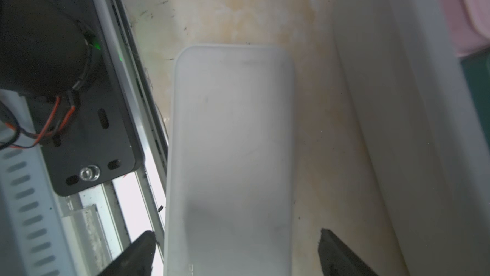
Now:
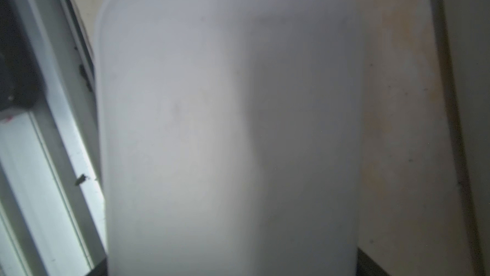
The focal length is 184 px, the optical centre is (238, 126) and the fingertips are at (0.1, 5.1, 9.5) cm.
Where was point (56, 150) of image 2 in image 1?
[146, 190]
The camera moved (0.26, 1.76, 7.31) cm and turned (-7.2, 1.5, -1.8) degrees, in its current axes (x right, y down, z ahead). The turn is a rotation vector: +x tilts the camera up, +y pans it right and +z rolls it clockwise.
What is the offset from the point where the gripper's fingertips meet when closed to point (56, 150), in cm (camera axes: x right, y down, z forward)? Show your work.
Match in image 1: (146, 190)
Lens distortion: small
Corrected for the turn = (146, 190) rotated by (7.2, -1.5, 1.8) degrees = (142, 163)
Parallax in x = 142 − 56 = 86 px
Pixels from centre = 142 − 238 = -96 px
Depth = (focal length × move right − pixels from centre × move ahead) ÷ parallax = (184 × 0.26 − (-96) × 7.31) ÷ 86 = (47.84 − (-701.76)) ÷ 86 = 749.6 ÷ 86 = 8.7 cm
Right of the camera = (x − centre x) × depth ÷ focal length = (56 − 238) × 8.7 ÷ 184 = -8.6 cm
Down from the camera = (y − centre y) × depth ÷ focal length = (150 − 126) × 8.7 ÷ 184 = 1.1 cm
From the fingertips = (right, down, depth) − fingertips = (-8.6, 1.1, 8.7) − (0.1, 5.1, 9.5) = (-8.7, -4.0, -0.8) cm
Between the fingers? no
